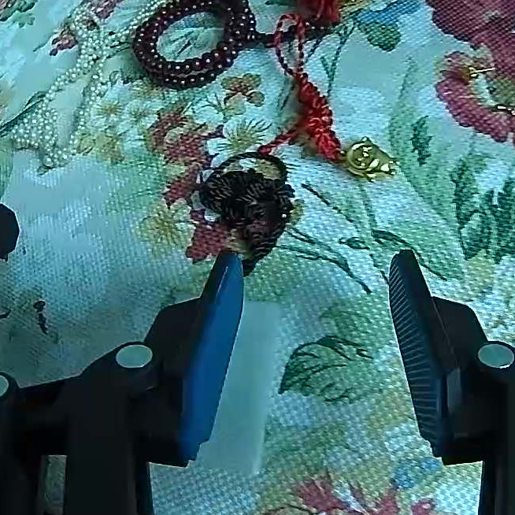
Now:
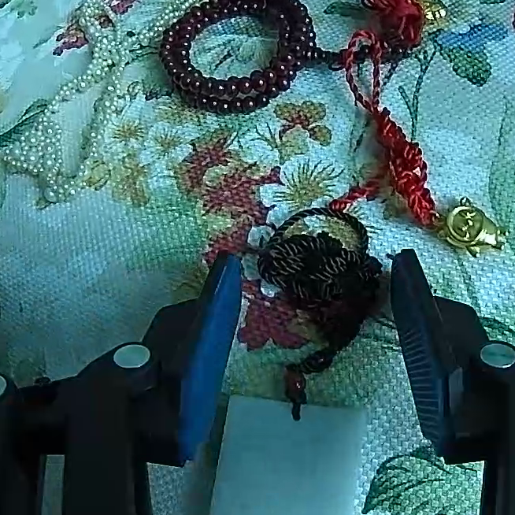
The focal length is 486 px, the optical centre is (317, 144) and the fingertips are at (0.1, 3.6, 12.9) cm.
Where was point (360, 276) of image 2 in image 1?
[277, 200]
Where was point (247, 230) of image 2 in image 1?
[196, 173]
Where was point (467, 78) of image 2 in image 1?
[379, 45]
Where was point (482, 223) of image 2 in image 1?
[376, 154]
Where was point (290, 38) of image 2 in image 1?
[233, 26]
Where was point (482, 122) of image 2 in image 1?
[387, 79]
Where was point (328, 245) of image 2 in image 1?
[253, 177]
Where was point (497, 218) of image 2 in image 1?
[393, 152]
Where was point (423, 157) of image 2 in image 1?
[330, 107]
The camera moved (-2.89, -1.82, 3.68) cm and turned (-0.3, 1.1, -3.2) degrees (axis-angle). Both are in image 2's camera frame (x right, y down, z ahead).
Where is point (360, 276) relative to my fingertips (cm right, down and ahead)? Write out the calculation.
Match in image 1: (277, 200)
Lens distortion: small
With the camera's turn undone = (277, 200) rotated by (0.3, -1.1, 3.2) degrees = (265, 195)
Shift in x = 265 - 360 = -95 px
Pixels from centre = 265 - 317 = -52 px
Depth = (focal length × move right - pixels from centre × move ahead) / shift = (486 × (-2.89) - (-52) × 3.68) / (-95) = (-1404.54 - (-191.36)) / (-95) = -1213.18 / (-95) = 12.8 cm
Right of the camera ≈ 1.2 cm
Down from the camera ≈ 3.6 cm
Offset = (right, down, depth) - fingertips = (1.2, 3.6, 12.8) - (0.1, 3.6, 12.9) = (1.1, 0.0, -0.1) cm
Between the fingers? yes
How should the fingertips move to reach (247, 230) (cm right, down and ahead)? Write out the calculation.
Match in image 1: (196, 173)
Lens distortion: small
With the camera's turn undone = (196, 173) rotated by (0.3, -1.1, 3.2) degrees = (185, 163)
Shift in y = 163 - 230 = -67 px
Pixels from centre = 163 - 144 = 19 px
Depth = (focal length × move down - pixels from centre × move ahead) / shift = (486 × (-1.82) - 19 × 3.68) / (-67) = (-884.52 - 69.92) / (-67) = -954.44 / (-67) = 14.2 cm
Right of the camera = (x - centre x) × depth / focal length = (247 - 317) × 14.2 / 486 = -2.0 cm
Down from the camera = (y - centre y) × depth / focal length = (230 - 144) × 14.2 / 486 = 2.5 cm
Offset = (right, down, depth) - fingertips = (-2.0, 2.5, 14.2) - (0.1, 3.6, 12.9) = (-2.1, -1.1, 1.3) cm
Between the fingers? no
